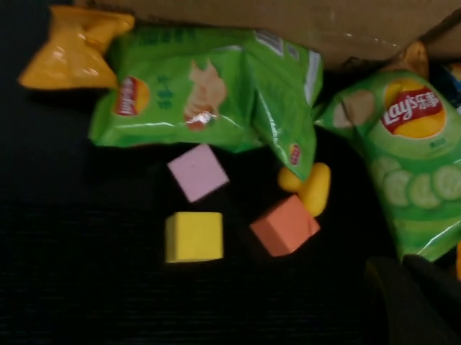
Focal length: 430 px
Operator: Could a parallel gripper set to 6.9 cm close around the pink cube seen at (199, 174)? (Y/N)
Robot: Y
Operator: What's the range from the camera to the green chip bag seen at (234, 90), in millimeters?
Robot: Estimated at 343 mm.
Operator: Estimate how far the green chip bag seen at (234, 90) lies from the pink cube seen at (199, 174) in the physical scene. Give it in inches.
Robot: Straight line: 3.0 in.
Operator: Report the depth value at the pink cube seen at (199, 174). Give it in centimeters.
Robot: Looks like 36.4 cm.
